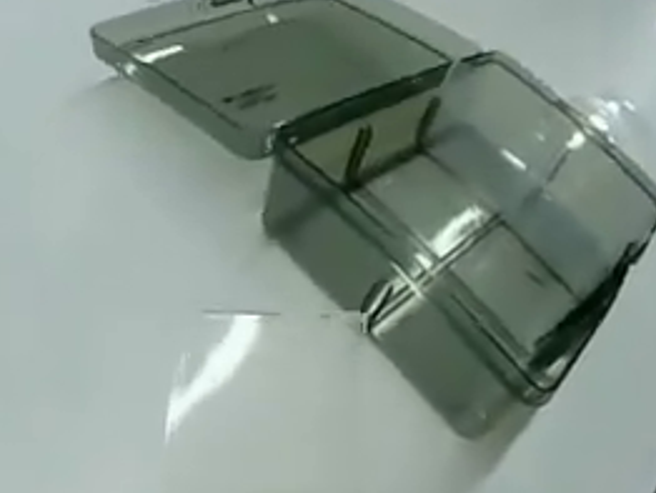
What depth would a depth sensor at the camera report for the surface at (214, 444) in cm? -> 14.7 centimeters
Guess how far the surface at (201, 76) is from the lens. (in cm) -> 21.2 centimeters
what's the gap in depth from the surface at (93, 376) to the surface at (219, 236)
(in cm) -> 4.6 centimeters
Give me the range from the camera to the surface at (174, 21). (in cm) -> 23.6 centimeters
which one is more distant the surface at (259, 314) or the surface at (481, 111) -> the surface at (481, 111)
Please estimate how far the surface at (214, 444) lies from the surface at (93, 376). (in cm) -> 4.4 centimeters
